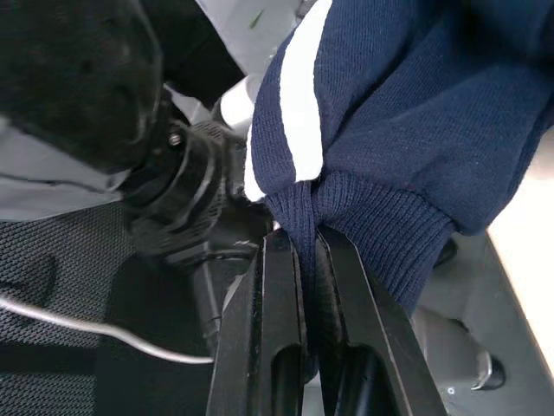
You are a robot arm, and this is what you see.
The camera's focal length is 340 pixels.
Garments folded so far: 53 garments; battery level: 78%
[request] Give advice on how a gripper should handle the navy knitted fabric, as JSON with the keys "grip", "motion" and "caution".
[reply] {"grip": "pinch a gathered fold firmly between the jaws", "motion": "lift slowly and smoothly", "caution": "avoid yanking, which could stretch or snag the knit"}
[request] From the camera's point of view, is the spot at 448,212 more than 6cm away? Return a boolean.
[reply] True
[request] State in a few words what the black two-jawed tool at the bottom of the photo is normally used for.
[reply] Gripping and holding objects
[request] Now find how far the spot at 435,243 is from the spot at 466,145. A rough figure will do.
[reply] About 3cm.
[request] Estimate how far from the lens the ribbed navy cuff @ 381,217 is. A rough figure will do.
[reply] About 10cm.
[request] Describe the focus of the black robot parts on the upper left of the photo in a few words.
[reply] Somewhat soft and blurry
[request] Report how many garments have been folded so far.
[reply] 53 garments
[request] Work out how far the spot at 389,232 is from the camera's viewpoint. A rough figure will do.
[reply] About 10cm.
